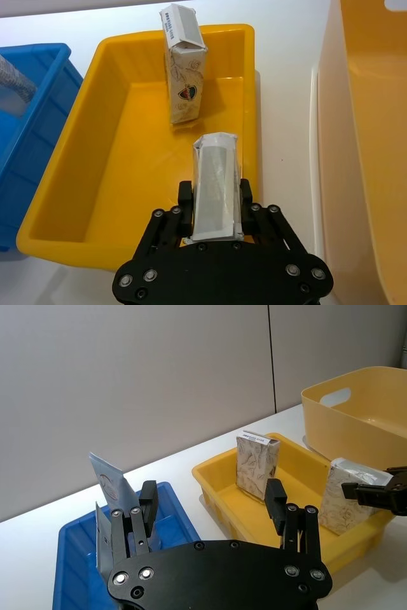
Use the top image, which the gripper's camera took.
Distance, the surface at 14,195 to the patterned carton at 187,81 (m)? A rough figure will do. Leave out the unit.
0.20
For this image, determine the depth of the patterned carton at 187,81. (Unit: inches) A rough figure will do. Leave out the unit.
9
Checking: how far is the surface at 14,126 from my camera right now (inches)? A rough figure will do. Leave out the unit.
13
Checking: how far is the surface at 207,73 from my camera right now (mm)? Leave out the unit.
312
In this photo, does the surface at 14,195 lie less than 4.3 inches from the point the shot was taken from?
no
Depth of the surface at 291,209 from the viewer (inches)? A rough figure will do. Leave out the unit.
9
